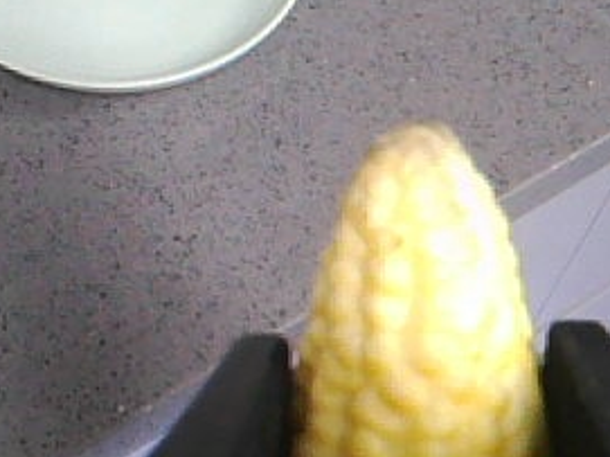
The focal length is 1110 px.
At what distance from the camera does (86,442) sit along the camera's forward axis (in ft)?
1.561

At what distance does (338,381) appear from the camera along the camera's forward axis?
11.0cm

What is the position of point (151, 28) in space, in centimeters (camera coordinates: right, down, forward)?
(-7.6, -10.1, 56.2)

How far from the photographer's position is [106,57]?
1.807ft

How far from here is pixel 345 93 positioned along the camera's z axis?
0.558 meters

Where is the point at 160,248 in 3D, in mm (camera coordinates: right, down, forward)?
(-64, 8, 515)

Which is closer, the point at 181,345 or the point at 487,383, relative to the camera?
the point at 487,383

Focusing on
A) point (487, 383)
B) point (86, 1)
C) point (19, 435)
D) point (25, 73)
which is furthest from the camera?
point (86, 1)

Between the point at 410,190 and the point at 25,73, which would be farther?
the point at 25,73

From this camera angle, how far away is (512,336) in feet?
0.365

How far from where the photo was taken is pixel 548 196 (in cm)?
58.0

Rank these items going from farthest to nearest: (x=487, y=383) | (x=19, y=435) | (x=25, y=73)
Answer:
(x=25, y=73) → (x=19, y=435) → (x=487, y=383)

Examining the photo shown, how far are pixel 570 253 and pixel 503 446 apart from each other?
26.28 inches

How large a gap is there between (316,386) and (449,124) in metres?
0.452

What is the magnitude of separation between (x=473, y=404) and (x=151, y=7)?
0.489 meters

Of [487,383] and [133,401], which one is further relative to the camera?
[133,401]

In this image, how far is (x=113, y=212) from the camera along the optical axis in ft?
1.712

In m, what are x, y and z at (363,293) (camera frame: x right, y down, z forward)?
(0.006, 0.006, 0.110)

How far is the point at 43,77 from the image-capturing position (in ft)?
1.711

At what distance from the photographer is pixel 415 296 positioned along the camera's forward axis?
10.8cm

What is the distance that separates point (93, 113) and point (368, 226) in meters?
0.449

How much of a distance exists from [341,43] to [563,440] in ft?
1.583

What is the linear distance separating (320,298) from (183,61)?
1.475 ft
